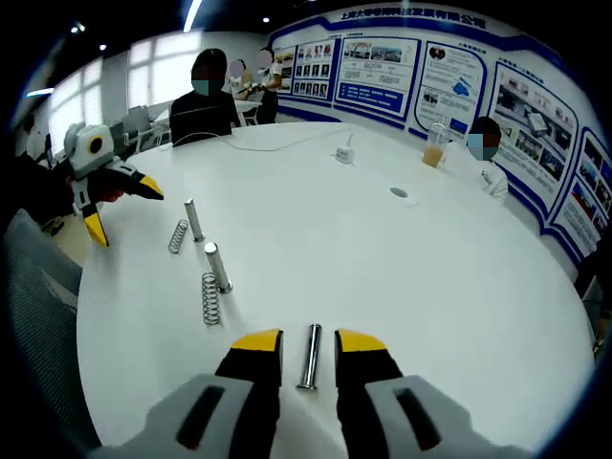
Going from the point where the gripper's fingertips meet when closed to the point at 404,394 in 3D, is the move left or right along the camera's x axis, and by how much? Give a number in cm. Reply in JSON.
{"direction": "right", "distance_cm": 2.6}

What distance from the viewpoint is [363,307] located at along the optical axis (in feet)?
0.62

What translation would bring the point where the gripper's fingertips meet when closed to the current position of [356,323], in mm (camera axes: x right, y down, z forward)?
(40, 21, 49)

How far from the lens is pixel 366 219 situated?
0.997ft

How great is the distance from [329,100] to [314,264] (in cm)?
308.9

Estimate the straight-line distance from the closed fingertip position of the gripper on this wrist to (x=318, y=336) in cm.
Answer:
4.0

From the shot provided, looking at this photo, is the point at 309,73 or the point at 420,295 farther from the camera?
the point at 309,73

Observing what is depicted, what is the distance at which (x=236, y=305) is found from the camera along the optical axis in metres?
0.17

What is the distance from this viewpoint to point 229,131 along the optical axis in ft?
2.08

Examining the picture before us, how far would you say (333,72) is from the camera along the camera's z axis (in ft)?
7.12

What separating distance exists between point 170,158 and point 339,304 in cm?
59.0

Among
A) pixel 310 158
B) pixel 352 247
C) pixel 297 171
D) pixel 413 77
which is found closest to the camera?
pixel 352 247

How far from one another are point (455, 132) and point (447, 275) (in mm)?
1967

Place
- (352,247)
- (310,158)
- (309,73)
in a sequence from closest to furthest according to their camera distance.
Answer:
(352,247), (310,158), (309,73)

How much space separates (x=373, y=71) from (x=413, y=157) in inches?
78.78

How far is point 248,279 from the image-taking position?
199 millimetres

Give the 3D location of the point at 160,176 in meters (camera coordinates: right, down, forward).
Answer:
(-0.352, -0.142, 0.365)

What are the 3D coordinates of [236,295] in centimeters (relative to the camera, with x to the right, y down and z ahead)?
(-7.1, 5.8, 18.4)

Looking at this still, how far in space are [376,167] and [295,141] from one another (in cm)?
27.3

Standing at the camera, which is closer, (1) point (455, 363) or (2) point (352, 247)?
(1) point (455, 363)

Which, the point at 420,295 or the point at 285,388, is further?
the point at 420,295

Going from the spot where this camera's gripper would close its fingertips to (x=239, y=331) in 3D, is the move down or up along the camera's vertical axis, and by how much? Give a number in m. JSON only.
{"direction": "down", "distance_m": 0.022}

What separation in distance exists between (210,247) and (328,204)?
0.708 feet

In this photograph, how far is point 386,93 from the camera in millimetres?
1760

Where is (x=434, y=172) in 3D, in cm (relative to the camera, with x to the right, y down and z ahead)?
(44.0, -22.5, 58.5)

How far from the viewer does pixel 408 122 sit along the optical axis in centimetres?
174.3

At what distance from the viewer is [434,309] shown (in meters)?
0.19
